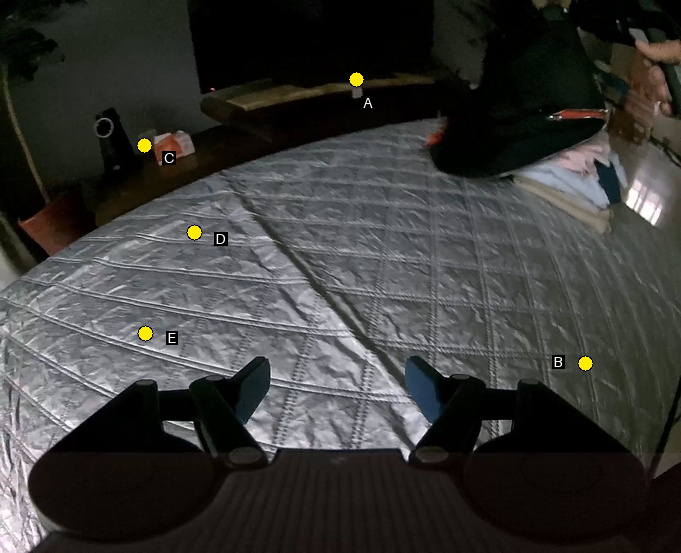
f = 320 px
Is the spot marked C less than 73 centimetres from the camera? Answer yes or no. no
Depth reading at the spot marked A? ~95.7 centimetres
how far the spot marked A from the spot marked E ~109.0 centimetres
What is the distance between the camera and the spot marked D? ~34.1 centimetres
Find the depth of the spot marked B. ~20.2 centimetres
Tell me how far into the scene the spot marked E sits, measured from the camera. ~24.4 centimetres
